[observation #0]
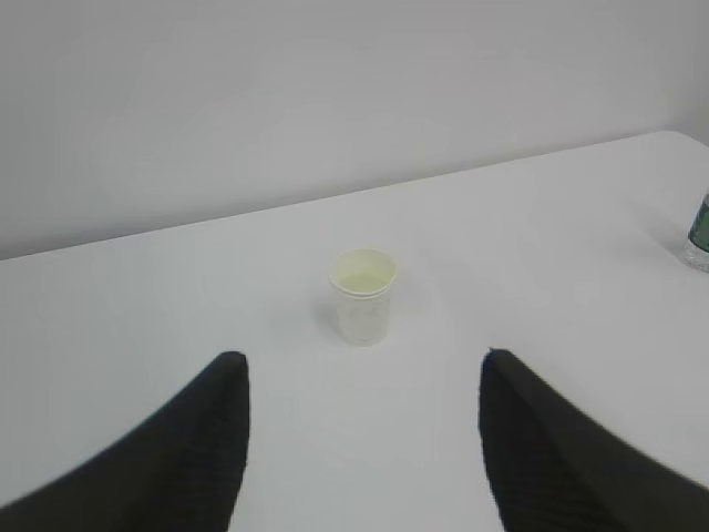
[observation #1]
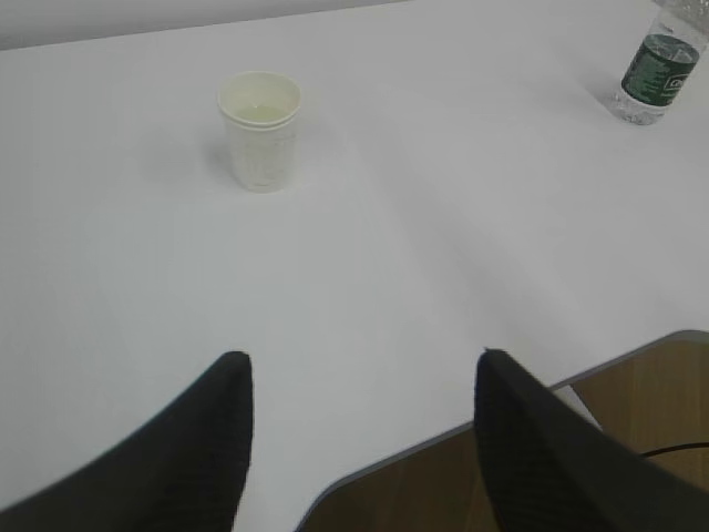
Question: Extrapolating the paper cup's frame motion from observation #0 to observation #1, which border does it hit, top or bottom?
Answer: Top.

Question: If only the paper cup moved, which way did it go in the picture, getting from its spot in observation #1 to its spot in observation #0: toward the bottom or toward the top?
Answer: Toward the bottom.

